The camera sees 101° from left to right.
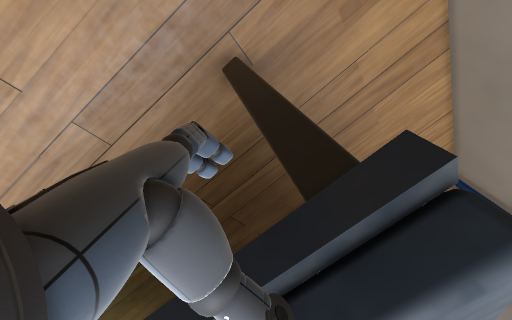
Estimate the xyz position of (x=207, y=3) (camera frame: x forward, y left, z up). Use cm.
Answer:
(60.5, 14.0, 45.0)

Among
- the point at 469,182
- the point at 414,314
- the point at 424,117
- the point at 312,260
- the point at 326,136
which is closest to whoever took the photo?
the point at 414,314

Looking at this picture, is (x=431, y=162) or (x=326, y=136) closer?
(x=431, y=162)

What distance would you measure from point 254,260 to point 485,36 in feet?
3.83

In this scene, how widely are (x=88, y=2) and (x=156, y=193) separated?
744 millimetres

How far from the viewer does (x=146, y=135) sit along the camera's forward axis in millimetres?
771

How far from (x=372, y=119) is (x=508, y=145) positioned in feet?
2.12

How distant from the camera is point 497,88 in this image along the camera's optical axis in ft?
2.83

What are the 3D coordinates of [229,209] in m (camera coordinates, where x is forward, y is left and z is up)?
(1.109, 0.140, -0.261)

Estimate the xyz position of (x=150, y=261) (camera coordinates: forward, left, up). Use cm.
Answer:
(6.6, 3.3, -3.2)

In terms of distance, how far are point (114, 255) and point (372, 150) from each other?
1.30 m

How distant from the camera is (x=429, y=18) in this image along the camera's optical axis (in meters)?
0.81

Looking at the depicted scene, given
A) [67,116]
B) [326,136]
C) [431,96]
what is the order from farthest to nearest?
1. [431,96]
2. [67,116]
3. [326,136]

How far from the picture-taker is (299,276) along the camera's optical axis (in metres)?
0.15

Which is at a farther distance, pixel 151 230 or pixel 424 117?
pixel 424 117

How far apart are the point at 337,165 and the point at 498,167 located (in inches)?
61.13

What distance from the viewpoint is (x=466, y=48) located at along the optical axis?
2.812 ft

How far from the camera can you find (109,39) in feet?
1.94

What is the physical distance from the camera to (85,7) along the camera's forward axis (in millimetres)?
542

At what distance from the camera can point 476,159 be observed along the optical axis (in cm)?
125.3

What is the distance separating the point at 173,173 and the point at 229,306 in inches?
2.16

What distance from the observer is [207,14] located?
61.9cm

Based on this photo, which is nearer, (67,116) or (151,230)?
(151,230)
